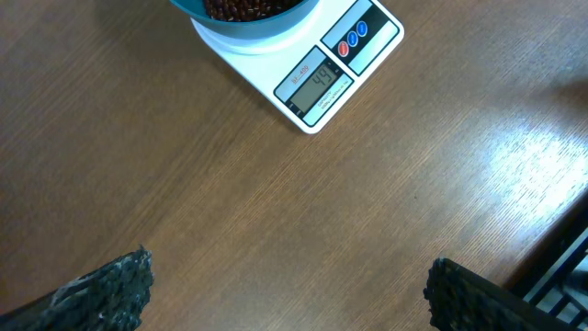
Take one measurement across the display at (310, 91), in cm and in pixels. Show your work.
Real size ≈ 5.2 cm
Endpoints: (297, 106), (331, 69)
Size in pixels = √((331 - 297)² + (106 - 69)²) = 50 px
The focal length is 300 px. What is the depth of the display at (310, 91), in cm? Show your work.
Depth = focal length × real size / size in pixels = 300 × 5.2 / 50 = 31.2 cm
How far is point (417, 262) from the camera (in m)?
0.31
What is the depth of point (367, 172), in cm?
32.0
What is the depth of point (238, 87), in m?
0.33
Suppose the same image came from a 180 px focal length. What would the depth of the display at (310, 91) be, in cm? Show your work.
Depth = focal length × real size / size in pixels = 180 × 5.2 / 50 = 18.7 cm
